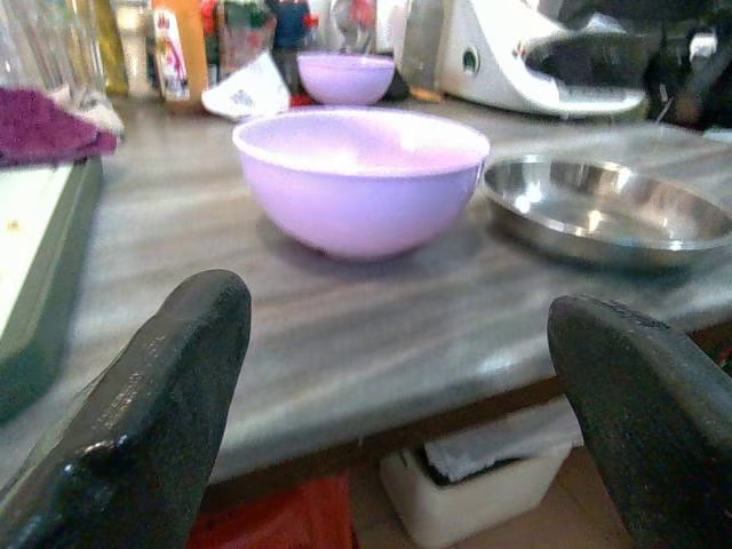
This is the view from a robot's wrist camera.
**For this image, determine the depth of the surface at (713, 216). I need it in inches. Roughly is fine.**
Approximately 11 in.

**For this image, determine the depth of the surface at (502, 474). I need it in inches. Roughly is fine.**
Approximately 30 in.

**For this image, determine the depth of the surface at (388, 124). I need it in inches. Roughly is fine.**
Approximately 13 in.

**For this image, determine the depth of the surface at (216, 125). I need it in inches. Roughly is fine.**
Approximately 21 in.

